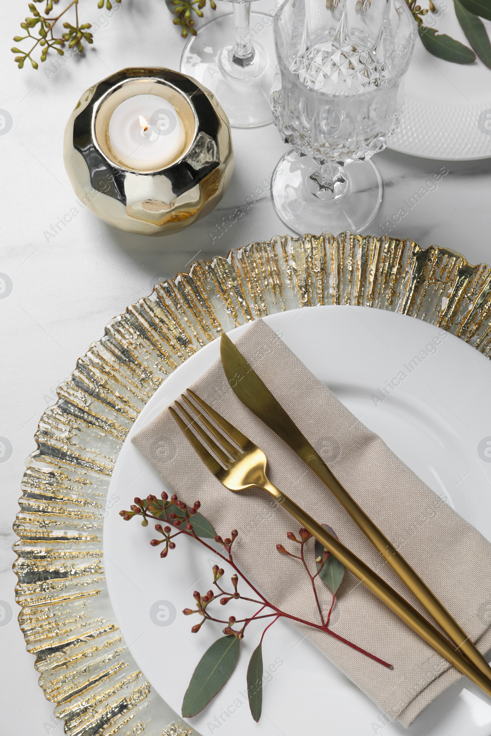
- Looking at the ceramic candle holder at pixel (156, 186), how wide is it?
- 8.5cm
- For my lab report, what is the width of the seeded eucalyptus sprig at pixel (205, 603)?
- 9.5cm
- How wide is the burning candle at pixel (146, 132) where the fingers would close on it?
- 3.9cm
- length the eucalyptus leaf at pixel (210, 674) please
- 4.3cm
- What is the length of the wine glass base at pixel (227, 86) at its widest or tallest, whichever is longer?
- 7.0cm
